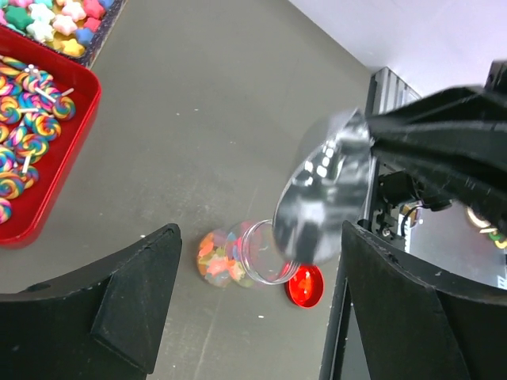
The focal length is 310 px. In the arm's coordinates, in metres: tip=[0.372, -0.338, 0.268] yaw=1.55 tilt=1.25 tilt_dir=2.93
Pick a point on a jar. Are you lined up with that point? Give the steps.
Jar: pixel (242, 255)
Spot straight below the gripper: (155, 267)
Offset right in the image ≈ 0.063 m
Offset up in the image ≈ 0.008 m
Image right, in the arm's axes = (cos(yaw), sin(yaw)) = (cos(1.55), sin(1.55)) = (0.021, 1.000)
Image up, in the arm's axes = (-sin(yaw), cos(yaw)) = (-1.000, 0.021)
Move = offset right · image right + offset up · image up = 0.063 · (0.021, 1.000) + 0.008 · (-1.000, 0.021) = (-0.007, 0.063) m
New position = tip + move = (0.372, -0.338) + (-0.007, 0.063) = (0.365, -0.275) m
Distance to move = √((-0.007)² + 0.063²) = 0.063 m
Lined up (within 0.02 m)? 0.063 ≥ 0.02, so no
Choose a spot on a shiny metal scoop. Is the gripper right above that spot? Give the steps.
Shiny metal scoop: pixel (325, 193)
Spot straight below the gripper: (155, 267)
Offset right in the image ≈ 0.048 m
Offset up in the image ≈ 0.028 m
Image right, in the arm's axes = (cos(yaw), sin(yaw)) = (cos(1.55), sin(1.55)) = (0.021, 1.000)
Image up, in the arm's axes = (-sin(yaw), cos(yaw)) = (-1.000, 0.021)
Move = offset right · image right + offset up · image up = 0.048 · (0.021, 1.000) + 0.028 · (-1.000, 0.021) = (-0.027, 0.049) m
New position = tip + move = (0.372, -0.338) + (-0.027, 0.049) = (0.345, -0.289) m
Distance to move = √((-0.027)² + 0.049²) = 0.056 m
Lined up (within 0.02 m)? 0.056 ≥ 0.02, so no
